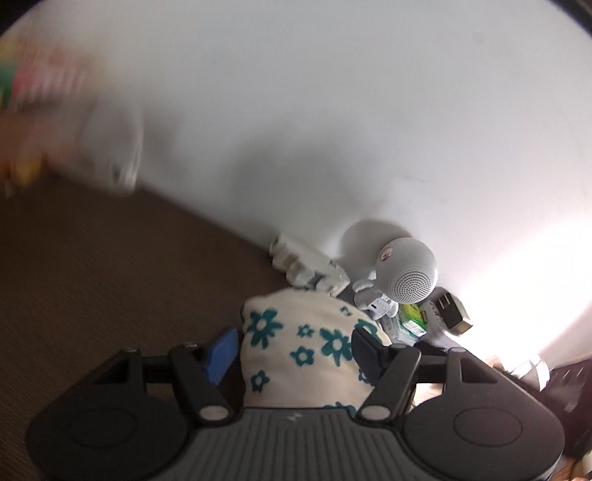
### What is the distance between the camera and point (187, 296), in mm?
219

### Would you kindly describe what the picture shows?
A black gripper is in front of a white item with teal flowers, with a round light grey device with a perforated face and other small items behind it, on a dark brown surface against a pale wall.

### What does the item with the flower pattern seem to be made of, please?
It seems to be made of soft fabric.

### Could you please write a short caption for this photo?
A robot gripper reaches towards a flower-patterned item on a dark surface beside a pale wall.

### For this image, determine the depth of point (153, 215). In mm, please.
252

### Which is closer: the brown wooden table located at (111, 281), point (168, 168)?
brown wooden table located at (111, 281)

